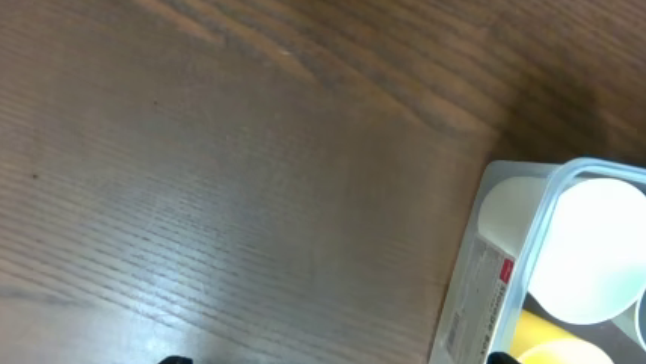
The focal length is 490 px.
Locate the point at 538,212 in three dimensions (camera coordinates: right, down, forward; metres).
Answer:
(0.108, 0.015, 0.244)

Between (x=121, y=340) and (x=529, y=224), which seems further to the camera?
(x=121, y=340)

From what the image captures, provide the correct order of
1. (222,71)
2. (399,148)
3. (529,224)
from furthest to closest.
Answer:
(399,148) → (222,71) → (529,224)

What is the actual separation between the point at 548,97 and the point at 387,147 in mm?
115

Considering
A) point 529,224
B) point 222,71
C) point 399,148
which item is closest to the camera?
point 529,224

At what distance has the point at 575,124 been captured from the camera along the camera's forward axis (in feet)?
1.09

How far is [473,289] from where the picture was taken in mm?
301

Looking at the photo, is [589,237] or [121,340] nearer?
[589,237]

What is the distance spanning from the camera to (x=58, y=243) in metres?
0.30

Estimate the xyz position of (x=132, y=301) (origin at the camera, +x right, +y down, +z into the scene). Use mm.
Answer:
(-123, 77, 312)

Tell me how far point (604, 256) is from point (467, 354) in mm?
93

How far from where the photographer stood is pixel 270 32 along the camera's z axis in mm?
299

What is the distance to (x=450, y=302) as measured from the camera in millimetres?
330

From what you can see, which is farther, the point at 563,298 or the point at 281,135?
the point at 281,135

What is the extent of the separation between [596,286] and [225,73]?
242 mm

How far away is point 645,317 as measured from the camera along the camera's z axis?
295 mm

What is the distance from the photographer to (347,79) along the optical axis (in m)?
0.31

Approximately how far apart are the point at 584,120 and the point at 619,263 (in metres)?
0.12

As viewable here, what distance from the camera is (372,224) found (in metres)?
0.33

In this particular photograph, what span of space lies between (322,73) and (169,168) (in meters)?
0.11

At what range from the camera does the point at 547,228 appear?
0.792ft

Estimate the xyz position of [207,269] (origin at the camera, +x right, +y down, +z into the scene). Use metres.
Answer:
(-0.075, 0.057, 0.316)

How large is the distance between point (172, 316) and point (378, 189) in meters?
0.16
